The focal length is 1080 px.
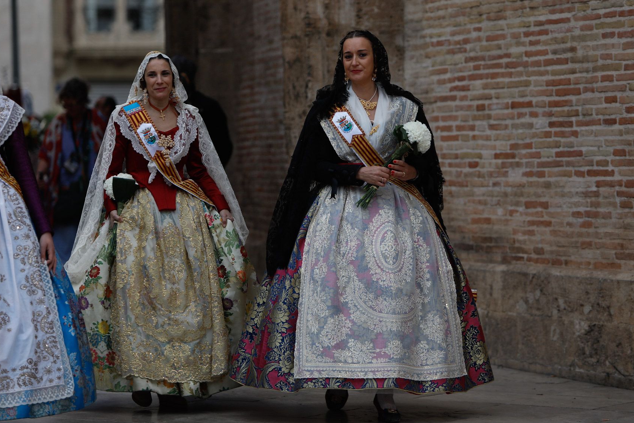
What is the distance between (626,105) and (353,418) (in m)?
2.79

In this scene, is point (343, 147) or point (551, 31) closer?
point (343, 147)

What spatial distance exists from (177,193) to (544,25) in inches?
116

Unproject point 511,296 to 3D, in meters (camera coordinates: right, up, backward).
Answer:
(1.42, -0.62, -7.91)

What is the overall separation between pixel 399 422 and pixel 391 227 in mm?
1059

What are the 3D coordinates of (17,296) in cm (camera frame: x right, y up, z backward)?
(-146, -41, -528)

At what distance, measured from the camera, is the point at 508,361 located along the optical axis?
7.93 meters

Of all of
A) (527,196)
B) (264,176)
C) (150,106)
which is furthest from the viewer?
(264,176)

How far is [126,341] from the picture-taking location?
244 inches

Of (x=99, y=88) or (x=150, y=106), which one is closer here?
(x=150, y=106)

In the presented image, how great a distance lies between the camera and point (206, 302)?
6286 millimetres

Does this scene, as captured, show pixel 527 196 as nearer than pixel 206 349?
No

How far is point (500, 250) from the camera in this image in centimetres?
810

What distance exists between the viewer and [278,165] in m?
10.9

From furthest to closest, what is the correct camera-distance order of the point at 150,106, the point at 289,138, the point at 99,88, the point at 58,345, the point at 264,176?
the point at 99,88 → the point at 264,176 → the point at 289,138 → the point at 150,106 → the point at 58,345

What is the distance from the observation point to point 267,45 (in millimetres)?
11049

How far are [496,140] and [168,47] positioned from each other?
533 cm

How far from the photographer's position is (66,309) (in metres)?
5.53

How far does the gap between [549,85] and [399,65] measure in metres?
1.68

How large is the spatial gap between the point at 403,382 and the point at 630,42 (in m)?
2.85

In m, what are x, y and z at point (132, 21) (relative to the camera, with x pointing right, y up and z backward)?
(-6.11, 6.27, -35.78)

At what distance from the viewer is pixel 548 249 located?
25.2 feet

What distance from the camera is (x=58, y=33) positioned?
3500cm
